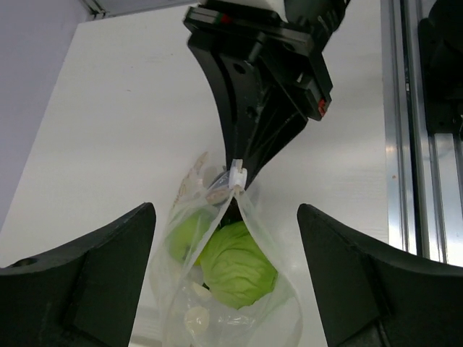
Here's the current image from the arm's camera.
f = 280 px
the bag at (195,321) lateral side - left
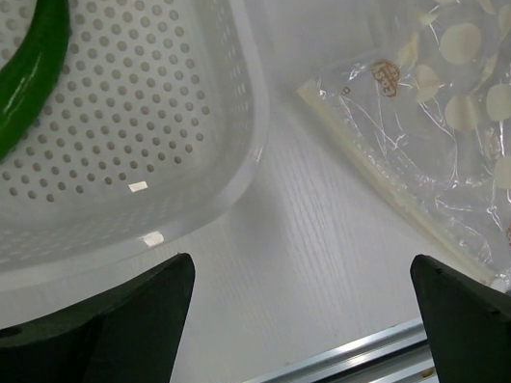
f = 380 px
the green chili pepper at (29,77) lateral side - left
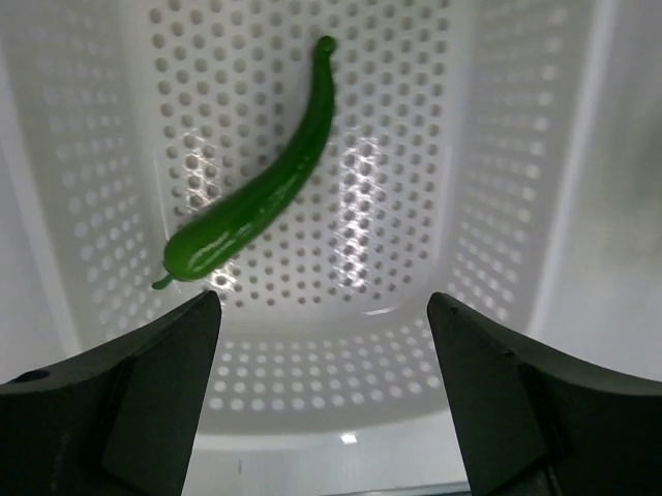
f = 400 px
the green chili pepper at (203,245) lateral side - left
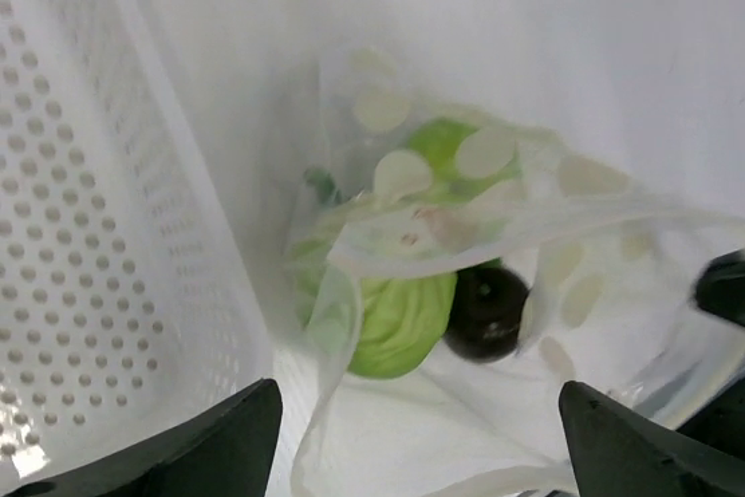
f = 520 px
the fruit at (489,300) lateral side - right
